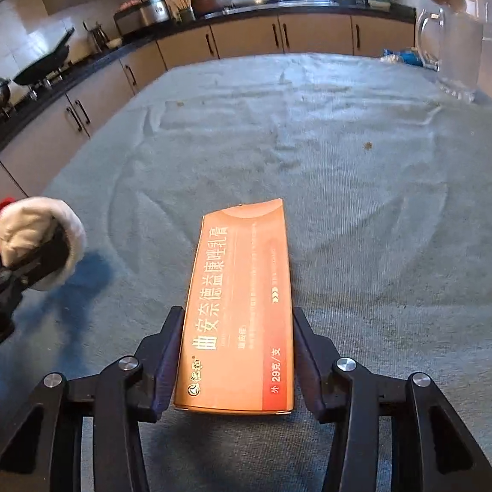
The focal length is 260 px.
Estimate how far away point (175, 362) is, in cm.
9.1
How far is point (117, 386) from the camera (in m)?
0.06
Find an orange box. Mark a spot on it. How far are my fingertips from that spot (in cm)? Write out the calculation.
Where the fingertips would meet: pixel (235, 316), depth ~ 12.9 cm
Orange box: pixel (237, 338), depth ~ 9.9 cm
Forward = object depth - fingertip depth = 9.9 - 12.9 = -3.0 cm
Right of the fingertips ~ 0.1 cm
Down from the fingertips ~ 0.1 cm
Total distance = sqrt(forward**2 + right**2 + down**2) = sqrt((-3.0)**2 + 0.1**2 + 0.1**2) = 3.0 cm
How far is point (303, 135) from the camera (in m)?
0.23
